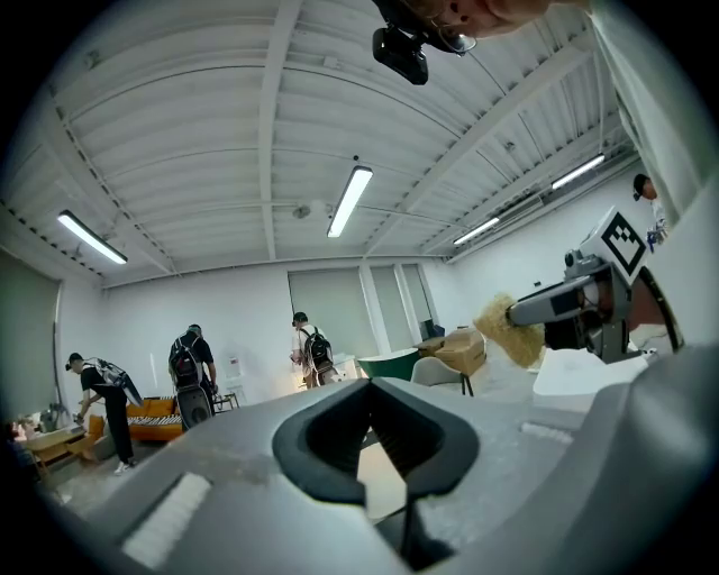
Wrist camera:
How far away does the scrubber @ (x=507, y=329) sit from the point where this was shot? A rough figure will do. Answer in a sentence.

The scrubber @ (x=507, y=329) sits 15 cm from the camera.

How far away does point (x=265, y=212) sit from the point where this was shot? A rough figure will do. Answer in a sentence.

Point (x=265, y=212) sits 166 cm from the camera.

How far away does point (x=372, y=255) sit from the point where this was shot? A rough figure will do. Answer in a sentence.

Point (x=372, y=255) sits 357 cm from the camera.

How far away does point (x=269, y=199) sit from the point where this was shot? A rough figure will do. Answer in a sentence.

Point (x=269, y=199) sits 151 cm from the camera.

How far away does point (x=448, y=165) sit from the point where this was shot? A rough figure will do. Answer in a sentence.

Point (x=448, y=165) sits 159 cm from the camera.

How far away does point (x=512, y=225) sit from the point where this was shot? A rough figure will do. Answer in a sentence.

Point (x=512, y=225) sits 292 cm from the camera.

